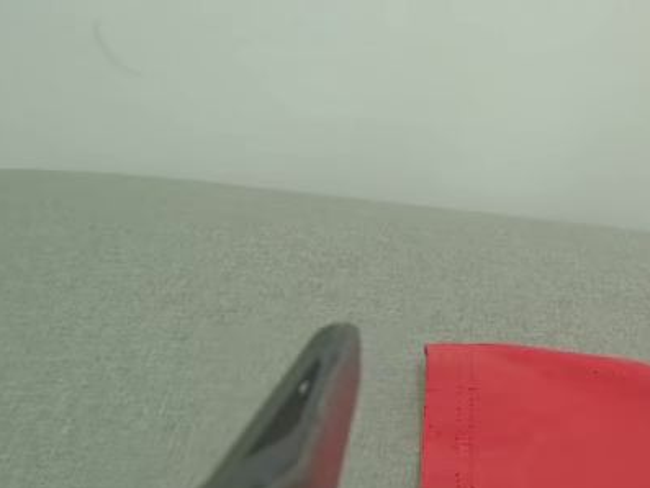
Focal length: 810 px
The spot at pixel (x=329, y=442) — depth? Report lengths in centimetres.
9.1cm.
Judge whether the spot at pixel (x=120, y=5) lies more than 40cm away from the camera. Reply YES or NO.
YES.
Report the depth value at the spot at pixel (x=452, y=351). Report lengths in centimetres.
30.3cm.
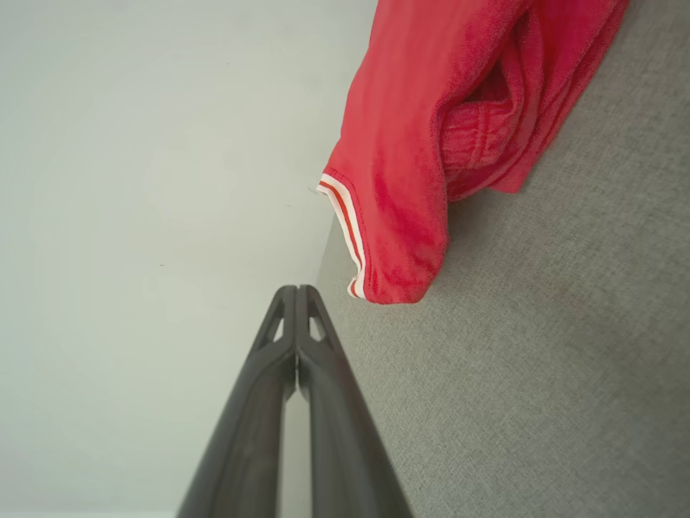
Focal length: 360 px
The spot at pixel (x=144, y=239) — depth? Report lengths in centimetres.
55.7cm.
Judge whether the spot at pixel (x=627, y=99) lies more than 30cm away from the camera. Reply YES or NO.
NO.
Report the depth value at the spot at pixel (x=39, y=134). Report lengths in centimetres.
44.7cm.
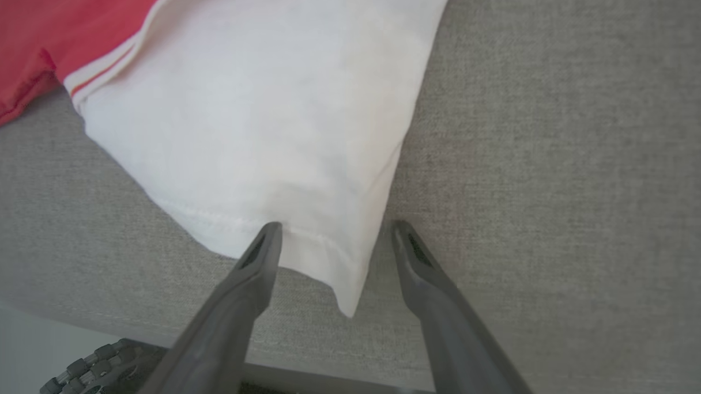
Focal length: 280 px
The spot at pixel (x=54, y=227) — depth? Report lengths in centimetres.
13.5cm.
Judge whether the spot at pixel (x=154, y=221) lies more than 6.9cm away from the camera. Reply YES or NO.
YES.
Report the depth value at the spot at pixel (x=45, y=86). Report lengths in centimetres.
12.0cm.
